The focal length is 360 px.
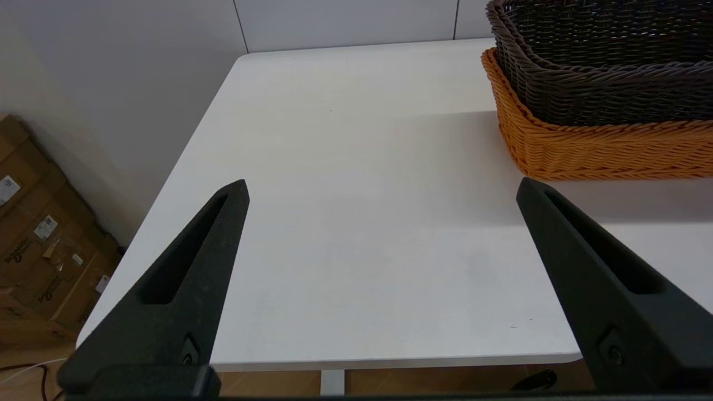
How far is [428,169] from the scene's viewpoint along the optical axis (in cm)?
42.4

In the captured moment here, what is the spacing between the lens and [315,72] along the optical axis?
0.611 meters

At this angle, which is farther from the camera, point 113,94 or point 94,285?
point 94,285

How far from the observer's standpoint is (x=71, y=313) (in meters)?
0.956

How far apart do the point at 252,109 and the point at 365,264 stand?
1.070ft

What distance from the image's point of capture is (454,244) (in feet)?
1.134

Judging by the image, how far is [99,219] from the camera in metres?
1.045

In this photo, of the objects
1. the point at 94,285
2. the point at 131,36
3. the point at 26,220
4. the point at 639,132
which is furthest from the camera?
the point at 94,285

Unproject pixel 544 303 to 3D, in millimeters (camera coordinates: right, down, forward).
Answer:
(152, 82, 297)

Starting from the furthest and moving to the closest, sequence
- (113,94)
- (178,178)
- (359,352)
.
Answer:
(113,94) > (178,178) > (359,352)

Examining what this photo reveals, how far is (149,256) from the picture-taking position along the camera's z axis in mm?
345

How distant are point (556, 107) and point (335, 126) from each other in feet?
0.884

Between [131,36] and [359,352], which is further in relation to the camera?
[131,36]

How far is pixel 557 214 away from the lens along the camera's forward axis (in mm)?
100

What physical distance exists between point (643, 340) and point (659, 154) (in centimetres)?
38.5

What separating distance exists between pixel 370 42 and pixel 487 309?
0.560 meters

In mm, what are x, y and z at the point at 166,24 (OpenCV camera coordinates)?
(-357, -331, 652)

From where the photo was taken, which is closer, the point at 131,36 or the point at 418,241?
the point at 418,241

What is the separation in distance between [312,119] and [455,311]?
0.333 m

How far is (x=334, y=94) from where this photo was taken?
55.6 cm

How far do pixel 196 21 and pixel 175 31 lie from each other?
48 millimetres

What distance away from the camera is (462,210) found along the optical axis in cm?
37.5

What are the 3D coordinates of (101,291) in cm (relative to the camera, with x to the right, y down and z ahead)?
(-77.8, 25.7, 106.1)
